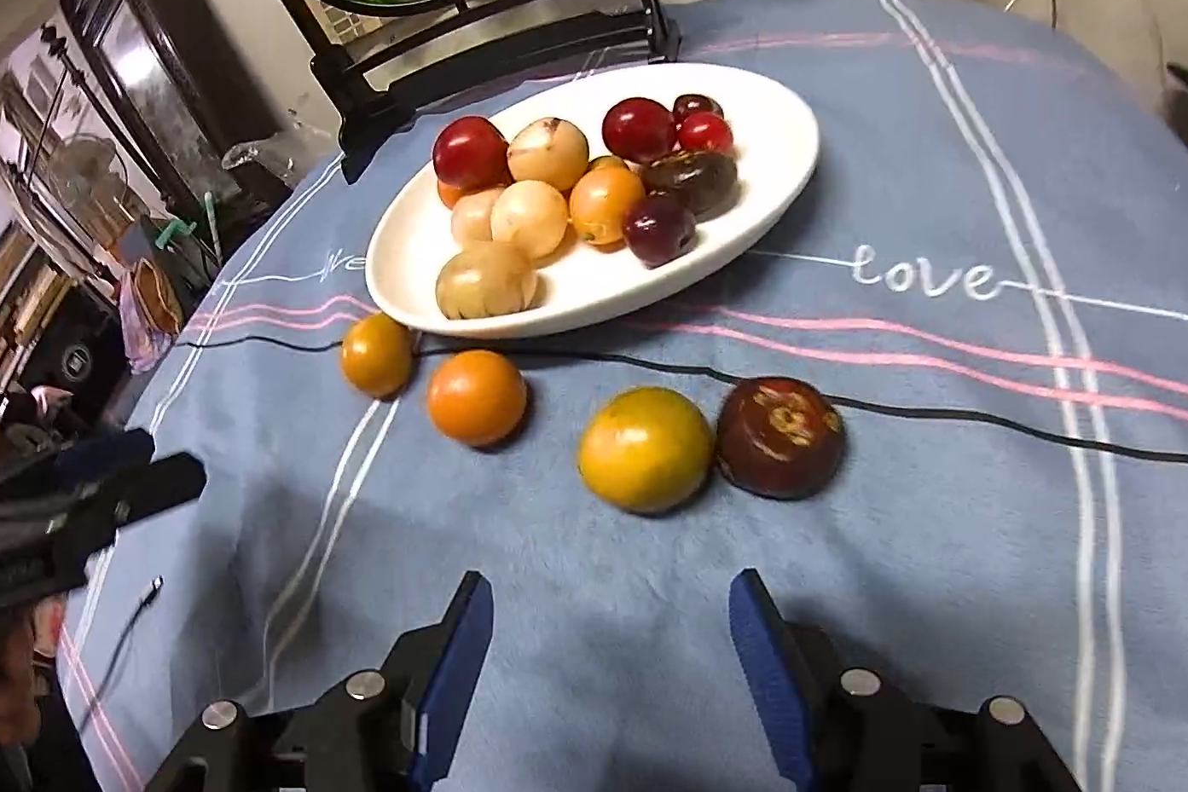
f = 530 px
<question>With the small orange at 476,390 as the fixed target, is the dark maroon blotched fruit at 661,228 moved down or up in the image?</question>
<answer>down</answer>
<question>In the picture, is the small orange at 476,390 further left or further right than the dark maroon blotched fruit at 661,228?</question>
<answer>left</answer>
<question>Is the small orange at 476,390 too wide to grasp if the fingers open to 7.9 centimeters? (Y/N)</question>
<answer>N</answer>
